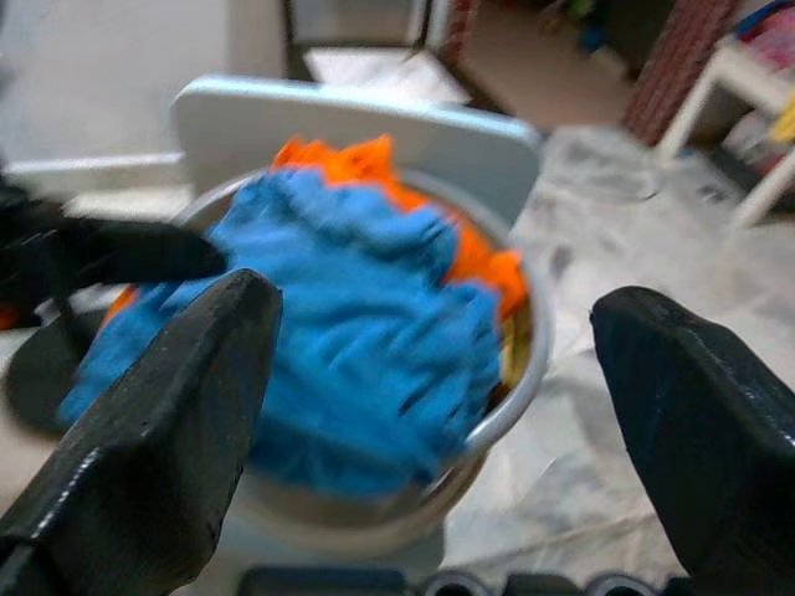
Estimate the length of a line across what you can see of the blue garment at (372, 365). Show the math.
Physical span ≈ 19.4 cm
Edge pixels: (338, 188), (396, 488)
Span in the image = √((396 - 338)² + (488 - 188)²) = 306 px
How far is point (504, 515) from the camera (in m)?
0.881
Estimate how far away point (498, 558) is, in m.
0.835
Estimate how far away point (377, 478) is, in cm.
27.3
